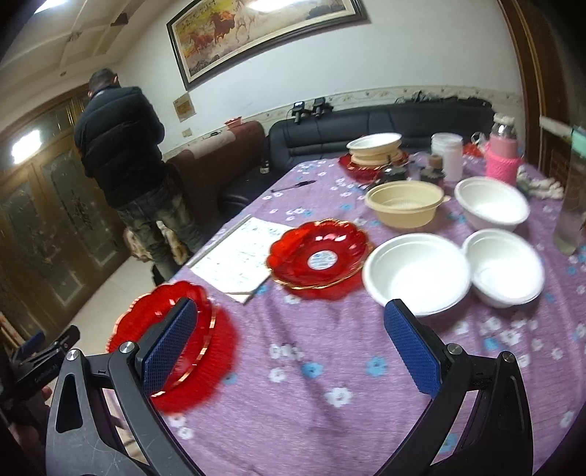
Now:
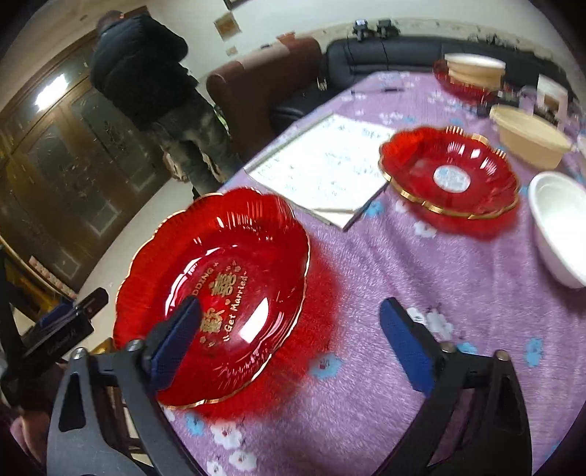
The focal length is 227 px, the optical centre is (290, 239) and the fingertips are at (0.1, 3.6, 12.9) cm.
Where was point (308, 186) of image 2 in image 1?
[225, 277]
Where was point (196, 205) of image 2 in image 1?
[157, 291]
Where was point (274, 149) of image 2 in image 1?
[207, 249]
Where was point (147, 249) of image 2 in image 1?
[126, 317]
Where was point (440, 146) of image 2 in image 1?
[318, 236]
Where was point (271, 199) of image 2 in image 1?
[197, 288]
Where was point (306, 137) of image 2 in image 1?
[229, 239]
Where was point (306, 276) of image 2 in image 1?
[220, 332]
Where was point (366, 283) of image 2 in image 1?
[252, 333]
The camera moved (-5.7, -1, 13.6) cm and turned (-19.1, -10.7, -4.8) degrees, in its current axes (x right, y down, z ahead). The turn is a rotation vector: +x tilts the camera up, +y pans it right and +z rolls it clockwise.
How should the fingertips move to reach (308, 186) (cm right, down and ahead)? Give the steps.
Same point in image 1: (225, 277)
Lens distortion: too large to triangulate
Depth by eye: about 24.7 cm
Right of the camera: about 2.1 cm
Down from the camera: about -6.0 cm
Offset = (right, down, depth) - fingertips = (2.1, -6.0, 24.7) - (0.1, 3.6, 12.9) = (2.0, -9.6, 11.8) cm
Would the fingertips close on that exact spot? no
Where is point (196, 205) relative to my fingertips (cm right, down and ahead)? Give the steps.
Same point in image 1: (157, 291)
Lens distortion: too large to triangulate
Depth by eye: about 21.8 cm
Right of the camera: about -9.6 cm
Down from the camera: about -3.5 cm
Offset = (right, down, depth) - fingertips = (-9.6, -3.5, 21.8) - (0.1, 3.6, 12.9) = (-9.7, -7.1, 8.9) cm
Would the fingertips close on that exact spot? no
